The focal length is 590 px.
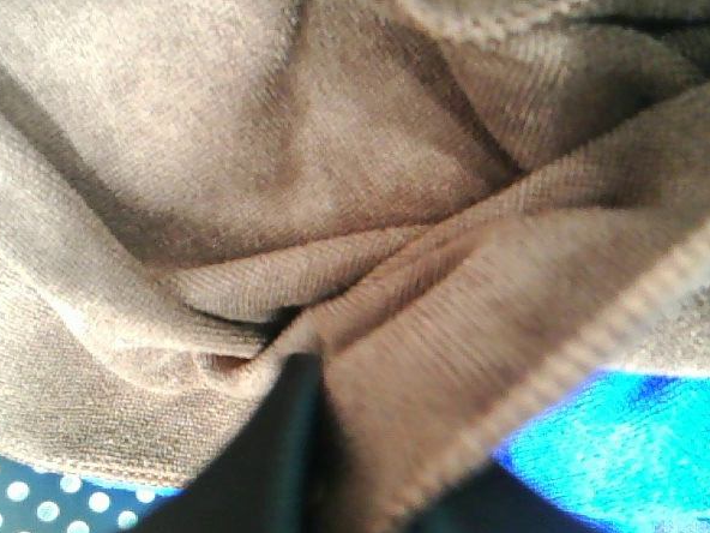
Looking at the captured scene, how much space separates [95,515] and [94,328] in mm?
76

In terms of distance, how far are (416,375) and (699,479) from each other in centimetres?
8.5

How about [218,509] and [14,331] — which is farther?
[14,331]

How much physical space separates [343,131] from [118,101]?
49 millimetres

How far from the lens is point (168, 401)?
159mm

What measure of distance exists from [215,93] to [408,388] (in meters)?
0.073

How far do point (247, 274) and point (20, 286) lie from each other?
6.4 cm

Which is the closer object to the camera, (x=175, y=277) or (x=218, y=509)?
(x=218, y=509)

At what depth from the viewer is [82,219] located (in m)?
0.131

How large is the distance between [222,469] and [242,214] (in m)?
0.067

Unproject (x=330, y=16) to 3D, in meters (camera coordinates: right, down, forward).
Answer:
(-0.005, -0.049, 0.115)

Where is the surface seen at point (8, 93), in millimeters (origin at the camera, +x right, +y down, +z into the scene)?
(-74, -37, 124)

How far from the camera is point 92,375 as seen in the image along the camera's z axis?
15.9 cm

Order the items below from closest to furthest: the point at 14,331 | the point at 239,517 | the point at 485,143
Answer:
1. the point at 239,517
2. the point at 485,143
3. the point at 14,331

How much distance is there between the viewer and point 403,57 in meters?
0.117

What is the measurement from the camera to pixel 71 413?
0.526 feet

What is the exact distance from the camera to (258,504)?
69 millimetres

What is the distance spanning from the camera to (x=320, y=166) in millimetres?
124

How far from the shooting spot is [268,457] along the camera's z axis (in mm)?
80

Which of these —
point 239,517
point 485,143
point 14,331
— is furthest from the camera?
point 14,331

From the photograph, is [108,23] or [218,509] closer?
[218,509]

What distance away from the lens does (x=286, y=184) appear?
0.128 meters

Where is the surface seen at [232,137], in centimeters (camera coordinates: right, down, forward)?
(-2.6, -2.8, 12.6)
